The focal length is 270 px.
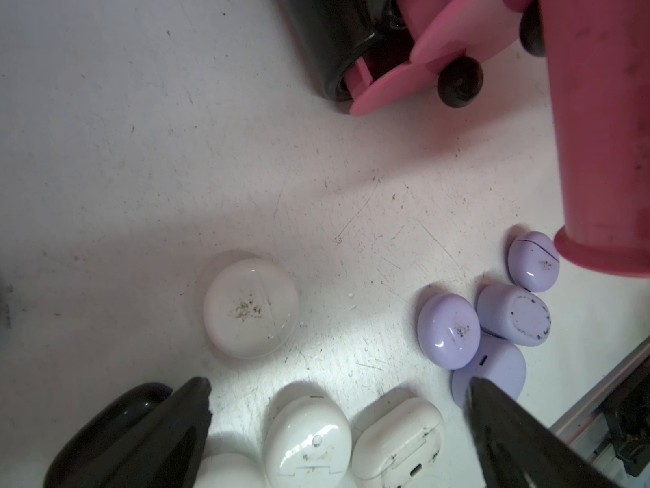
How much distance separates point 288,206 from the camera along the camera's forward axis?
17.3cm

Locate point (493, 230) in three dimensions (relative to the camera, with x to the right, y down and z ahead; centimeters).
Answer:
(14.9, -1.1, 23.2)

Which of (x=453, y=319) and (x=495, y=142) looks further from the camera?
(x=495, y=142)

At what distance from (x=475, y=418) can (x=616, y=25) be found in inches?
4.60

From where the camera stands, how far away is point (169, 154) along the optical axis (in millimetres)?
154

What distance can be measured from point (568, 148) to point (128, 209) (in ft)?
0.643

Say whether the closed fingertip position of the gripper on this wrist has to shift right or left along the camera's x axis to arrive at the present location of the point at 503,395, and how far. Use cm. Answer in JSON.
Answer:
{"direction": "right", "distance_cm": 4.9}

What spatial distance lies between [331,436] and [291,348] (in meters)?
0.049

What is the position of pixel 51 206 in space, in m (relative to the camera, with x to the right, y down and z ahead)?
(-0.130, -0.017, 0.136)

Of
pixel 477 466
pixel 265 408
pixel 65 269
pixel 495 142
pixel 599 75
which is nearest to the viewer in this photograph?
pixel 599 75

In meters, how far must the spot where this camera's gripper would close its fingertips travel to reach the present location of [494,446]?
0.050

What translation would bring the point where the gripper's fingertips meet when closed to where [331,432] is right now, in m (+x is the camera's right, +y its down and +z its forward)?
(-0.001, 0.048, 0.056)

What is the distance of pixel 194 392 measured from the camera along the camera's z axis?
0.092 m

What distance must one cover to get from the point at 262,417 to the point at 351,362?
6.1 centimetres

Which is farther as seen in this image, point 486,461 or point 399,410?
point 399,410

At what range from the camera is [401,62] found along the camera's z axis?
141 mm

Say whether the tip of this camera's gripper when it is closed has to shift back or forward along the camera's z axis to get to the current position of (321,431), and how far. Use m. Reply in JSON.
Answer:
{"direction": "forward", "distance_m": 0.054}

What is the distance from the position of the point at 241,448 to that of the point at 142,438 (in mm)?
103

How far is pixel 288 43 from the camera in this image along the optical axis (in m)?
0.183

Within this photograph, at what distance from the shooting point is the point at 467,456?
203 millimetres

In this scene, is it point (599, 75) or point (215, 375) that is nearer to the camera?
point (599, 75)

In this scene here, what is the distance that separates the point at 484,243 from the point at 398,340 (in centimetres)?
11.1

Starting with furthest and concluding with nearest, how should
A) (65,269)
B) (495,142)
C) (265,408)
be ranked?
(495,142)
(265,408)
(65,269)

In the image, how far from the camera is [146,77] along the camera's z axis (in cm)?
15.3

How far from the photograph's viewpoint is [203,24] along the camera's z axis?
16.6 cm

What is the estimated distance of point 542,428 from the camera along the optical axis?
0.223ft

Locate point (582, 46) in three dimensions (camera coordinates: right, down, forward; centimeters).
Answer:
(7.9, -5.6, 7.9)
